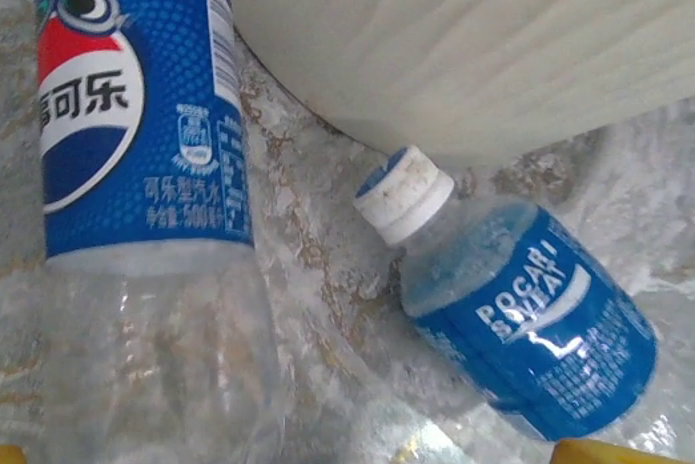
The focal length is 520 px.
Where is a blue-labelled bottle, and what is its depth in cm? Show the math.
Location: (503, 291)
Edges: (458, 366), (579, 244)
Apparent size = √((579 − 458)² + (366 − 244)²) = 172 px
Physical size ≈ 5.8 cm
Depth = focal length × physical size ÷ apparent size = 520 × 5.8 ÷ 172 = 17.5 cm
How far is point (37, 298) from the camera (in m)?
0.167
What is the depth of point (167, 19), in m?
0.131
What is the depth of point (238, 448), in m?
0.184
